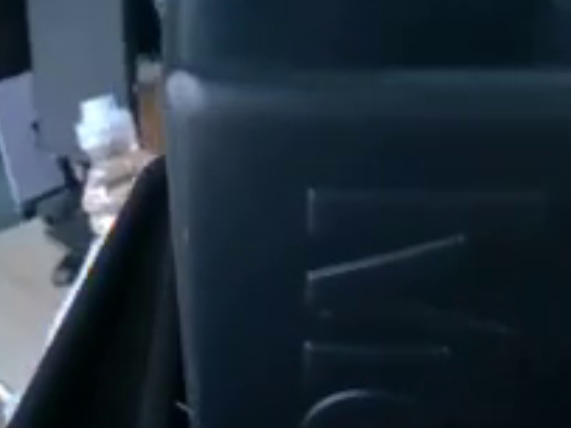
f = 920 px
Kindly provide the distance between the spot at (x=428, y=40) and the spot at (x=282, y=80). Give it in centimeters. About 1.0 cm.
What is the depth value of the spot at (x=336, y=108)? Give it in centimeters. About 6.1 cm.
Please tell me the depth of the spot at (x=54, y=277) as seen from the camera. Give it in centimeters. About 105.3 cm.
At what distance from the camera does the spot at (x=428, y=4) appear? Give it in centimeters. About 6.3 cm.
